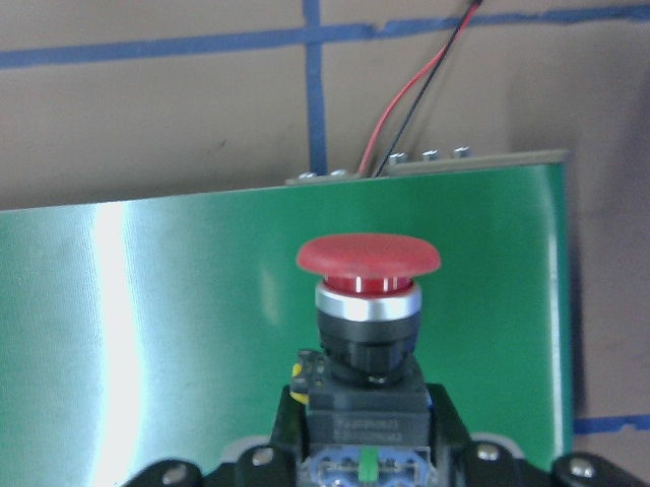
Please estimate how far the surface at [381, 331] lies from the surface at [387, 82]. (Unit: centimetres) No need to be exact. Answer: Around 19 centimetres.
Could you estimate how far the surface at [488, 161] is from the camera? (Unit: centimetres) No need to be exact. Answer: Around 21 centimetres.
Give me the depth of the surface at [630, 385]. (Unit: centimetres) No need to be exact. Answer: Around 28 centimetres.
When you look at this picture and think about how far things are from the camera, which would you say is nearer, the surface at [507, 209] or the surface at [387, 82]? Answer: The surface at [507, 209].
